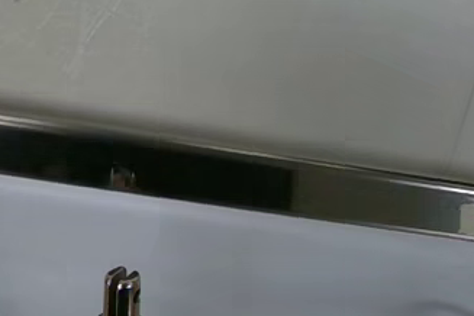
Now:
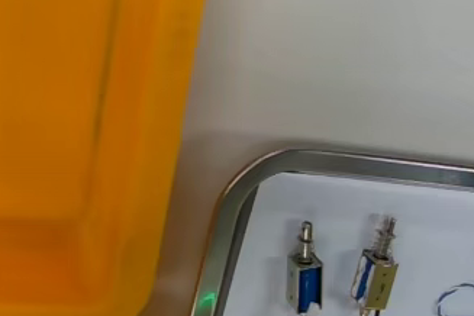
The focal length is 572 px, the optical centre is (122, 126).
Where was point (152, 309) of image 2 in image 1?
out of view
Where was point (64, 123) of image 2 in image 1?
out of view
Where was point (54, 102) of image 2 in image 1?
out of view
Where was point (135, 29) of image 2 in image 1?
out of view
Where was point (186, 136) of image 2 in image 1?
out of view
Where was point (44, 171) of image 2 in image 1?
out of view
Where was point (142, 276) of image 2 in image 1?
out of view
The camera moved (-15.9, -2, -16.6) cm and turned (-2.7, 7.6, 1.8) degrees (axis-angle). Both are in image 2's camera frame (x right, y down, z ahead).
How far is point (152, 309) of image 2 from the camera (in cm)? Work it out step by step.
Same point in image 1: out of view, so can't triangulate
Depth by eye ≈ 31.0 cm
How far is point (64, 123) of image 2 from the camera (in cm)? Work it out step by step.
Same point in image 1: out of view, so can't triangulate
Depth by eye ≈ 27.0 cm
